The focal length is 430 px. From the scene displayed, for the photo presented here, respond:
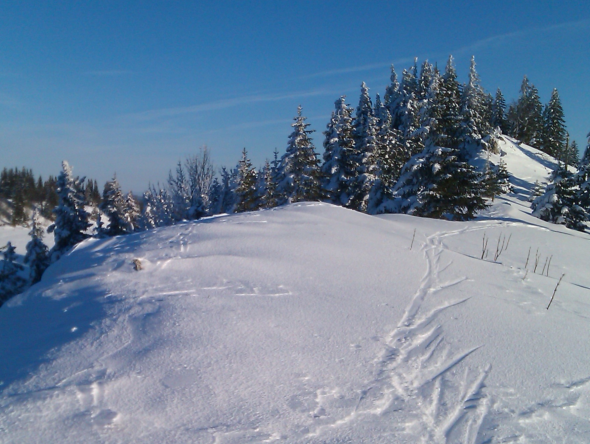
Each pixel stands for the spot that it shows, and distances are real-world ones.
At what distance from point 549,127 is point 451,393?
69.2 m

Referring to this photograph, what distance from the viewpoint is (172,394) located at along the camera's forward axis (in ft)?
11.5

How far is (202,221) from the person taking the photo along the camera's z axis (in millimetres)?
9729

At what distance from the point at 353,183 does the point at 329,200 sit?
1851 millimetres

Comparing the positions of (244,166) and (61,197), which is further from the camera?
(244,166)

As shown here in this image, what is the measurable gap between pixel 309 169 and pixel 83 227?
13.5 m

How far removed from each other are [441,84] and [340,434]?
901 inches

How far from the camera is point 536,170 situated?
48.0 meters

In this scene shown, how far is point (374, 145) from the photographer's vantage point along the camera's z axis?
82.6 ft

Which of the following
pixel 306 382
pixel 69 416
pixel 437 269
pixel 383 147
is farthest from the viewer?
pixel 383 147

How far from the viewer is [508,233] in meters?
13.3

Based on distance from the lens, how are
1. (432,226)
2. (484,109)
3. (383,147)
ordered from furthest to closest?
(484,109) > (383,147) > (432,226)

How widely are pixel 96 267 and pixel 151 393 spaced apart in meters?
3.55

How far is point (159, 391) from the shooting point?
3527 millimetres

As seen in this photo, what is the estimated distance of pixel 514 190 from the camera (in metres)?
40.6

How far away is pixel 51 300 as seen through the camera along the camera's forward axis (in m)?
5.60

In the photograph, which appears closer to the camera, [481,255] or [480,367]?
[480,367]

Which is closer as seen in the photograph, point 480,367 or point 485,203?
point 480,367

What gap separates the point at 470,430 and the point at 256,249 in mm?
4488

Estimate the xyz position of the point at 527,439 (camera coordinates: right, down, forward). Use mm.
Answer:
(1786, 1682, 3351)

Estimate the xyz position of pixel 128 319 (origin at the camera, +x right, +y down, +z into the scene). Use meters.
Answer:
(-1.86, 1.09, 4.61)

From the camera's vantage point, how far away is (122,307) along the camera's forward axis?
4.88m

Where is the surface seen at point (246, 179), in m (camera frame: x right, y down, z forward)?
(-3.37, -2.90, 28.88)
